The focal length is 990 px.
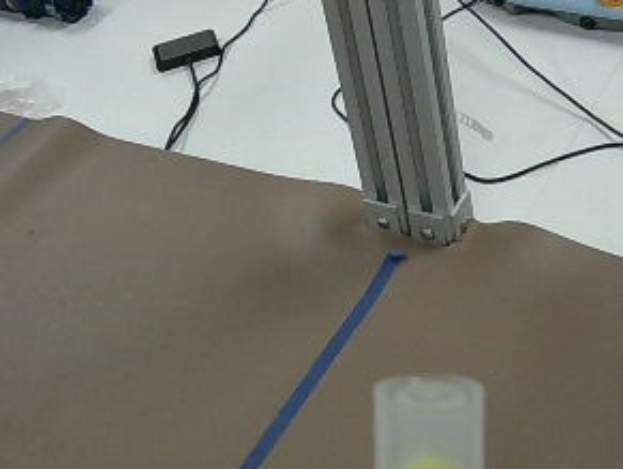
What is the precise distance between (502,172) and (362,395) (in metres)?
0.351

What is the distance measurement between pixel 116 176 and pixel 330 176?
0.209 m

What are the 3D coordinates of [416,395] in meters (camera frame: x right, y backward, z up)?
(0.016, -0.151, -0.024)

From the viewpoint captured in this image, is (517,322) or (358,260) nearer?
(517,322)

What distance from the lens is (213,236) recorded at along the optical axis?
0.700m

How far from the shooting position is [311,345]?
603 mm

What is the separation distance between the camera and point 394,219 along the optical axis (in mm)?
646

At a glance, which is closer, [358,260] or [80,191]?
[358,260]

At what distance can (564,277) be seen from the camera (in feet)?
1.963

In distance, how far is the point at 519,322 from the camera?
58.2cm

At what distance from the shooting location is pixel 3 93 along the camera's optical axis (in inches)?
44.94

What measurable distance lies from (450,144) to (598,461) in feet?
0.666

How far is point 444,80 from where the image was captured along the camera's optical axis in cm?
57.6

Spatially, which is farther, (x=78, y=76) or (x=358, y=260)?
(x=78, y=76)

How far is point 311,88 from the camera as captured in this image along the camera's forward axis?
3.342 feet

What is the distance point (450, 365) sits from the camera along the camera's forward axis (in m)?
0.569

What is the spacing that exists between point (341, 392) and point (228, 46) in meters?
0.636

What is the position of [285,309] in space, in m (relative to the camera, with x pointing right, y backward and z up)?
(-0.016, -0.631, -0.047)

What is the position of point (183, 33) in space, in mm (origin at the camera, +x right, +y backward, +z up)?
(-153, -1168, 240)

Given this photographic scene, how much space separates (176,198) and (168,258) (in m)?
0.065

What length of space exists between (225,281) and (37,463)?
161 millimetres

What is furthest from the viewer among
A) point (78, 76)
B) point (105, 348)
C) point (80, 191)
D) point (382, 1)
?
point (78, 76)

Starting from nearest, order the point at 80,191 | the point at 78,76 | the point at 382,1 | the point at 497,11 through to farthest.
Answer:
the point at 382,1, the point at 80,191, the point at 497,11, the point at 78,76
